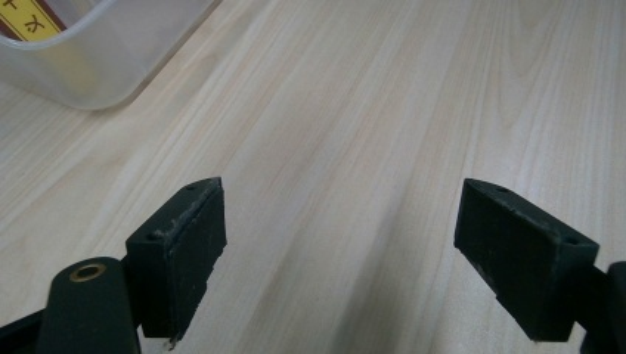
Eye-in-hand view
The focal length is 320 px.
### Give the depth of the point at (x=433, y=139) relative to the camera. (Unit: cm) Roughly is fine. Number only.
16

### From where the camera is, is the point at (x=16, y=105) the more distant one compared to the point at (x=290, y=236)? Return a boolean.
true

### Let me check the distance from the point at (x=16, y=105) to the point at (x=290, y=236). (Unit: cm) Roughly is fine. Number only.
17

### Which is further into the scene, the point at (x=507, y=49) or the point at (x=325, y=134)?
point at (x=507, y=49)

